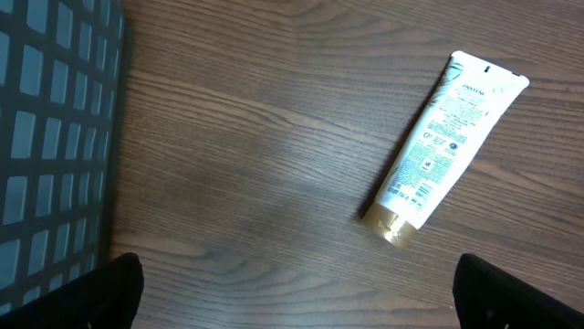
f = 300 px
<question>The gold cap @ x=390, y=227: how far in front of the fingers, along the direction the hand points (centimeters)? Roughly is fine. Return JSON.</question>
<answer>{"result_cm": 15}</answer>
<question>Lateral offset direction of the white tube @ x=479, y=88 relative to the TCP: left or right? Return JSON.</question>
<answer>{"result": "right"}</answer>
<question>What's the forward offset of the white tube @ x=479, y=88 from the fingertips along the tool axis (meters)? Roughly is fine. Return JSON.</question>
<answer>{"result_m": 0.22}</answer>
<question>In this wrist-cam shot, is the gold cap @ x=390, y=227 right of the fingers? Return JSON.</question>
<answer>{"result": true}</answer>
